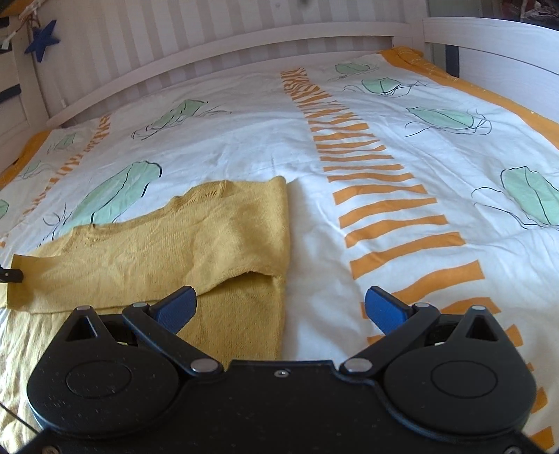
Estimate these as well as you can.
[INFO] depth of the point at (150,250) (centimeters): 24.1
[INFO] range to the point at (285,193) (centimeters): 27.0
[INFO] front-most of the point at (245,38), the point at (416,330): point at (416,330)
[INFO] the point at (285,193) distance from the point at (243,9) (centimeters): 102.0
